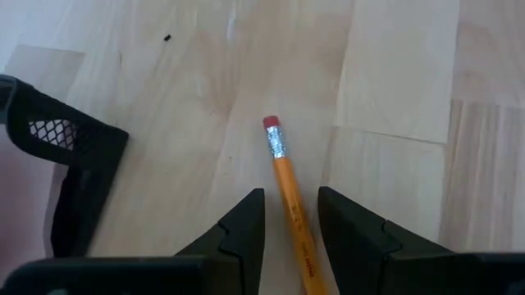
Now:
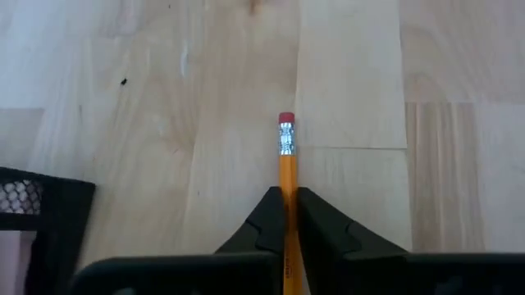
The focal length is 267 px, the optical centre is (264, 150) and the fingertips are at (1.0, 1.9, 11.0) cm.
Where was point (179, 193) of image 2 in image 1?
[211, 155]
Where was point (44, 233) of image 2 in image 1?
[78, 169]
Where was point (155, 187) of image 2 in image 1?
[187, 145]
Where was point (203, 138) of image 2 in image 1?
[241, 104]
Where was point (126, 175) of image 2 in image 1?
[160, 129]
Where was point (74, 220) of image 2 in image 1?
[105, 164]
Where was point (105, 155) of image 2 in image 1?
[141, 105]
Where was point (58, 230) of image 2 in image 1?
[90, 170]
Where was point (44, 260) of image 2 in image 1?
[74, 196]
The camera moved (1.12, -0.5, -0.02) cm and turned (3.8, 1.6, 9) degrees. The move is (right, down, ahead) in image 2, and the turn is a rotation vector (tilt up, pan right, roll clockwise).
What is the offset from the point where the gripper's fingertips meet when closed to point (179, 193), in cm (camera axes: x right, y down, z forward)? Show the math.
Match in image 1: (211, 155)
Lens distortion: small
With the camera's turn undone = (211, 155) rotated by (-3.8, -1.6, -9) degrees = (206, 182)
Parallax in x = 206 - 179 = 27 px
Pixels from centre = 206 - 264 = -58 px
Depth = (focal length * move right - pixels from centre * move ahead) / parallax = (267 * 1.12 - (-58) * (-0.02)) / 27 = (299.04 - 1.16) / 27 = 297.88 / 27 = 11.0 cm
Right of the camera = (x - centre x) * depth / focal length = (179 - 264) * 11.0 / 267 = -3.5 cm
Down from the camera = (y - centre y) * depth / focal length = (193 - 150) * 11.0 / 267 = 1.8 cm
Offset = (right, down, depth) - fingertips = (-3.5, 1.8, 11.0) - (1.0, 1.9, 11.0) = (-4.5, -0.1, 0.0) cm
Is that point where the fingertips would close? maybe
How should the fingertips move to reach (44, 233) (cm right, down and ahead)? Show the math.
Match in image 1: (78, 169)
Lens distortion: small
With the camera's turn undone = (78, 169) rotated by (-3.8, -1.6, -9) degrees = (72, 218)
Parallax in x = 72 - 44 = 28 px
Pixels from centre = 72 - 264 = -192 px
Depth = (focal length * move right - pixels from centre * move ahead) / parallax = (267 * 1.12 - (-192) * (-0.02)) / 28 = (299.04 - 3.84) / 28 = 295.2 / 28 = 10.5 cm
Right of the camera ≈ -8.8 cm
Down from the camera ≈ 3.3 cm
Offset = (right, down, depth) - fingertips = (-8.8, 3.3, 10.5) - (1.0, 1.9, 11.0) = (-9.8, 1.4, -0.5) cm
Is that point where the fingertips would close? no
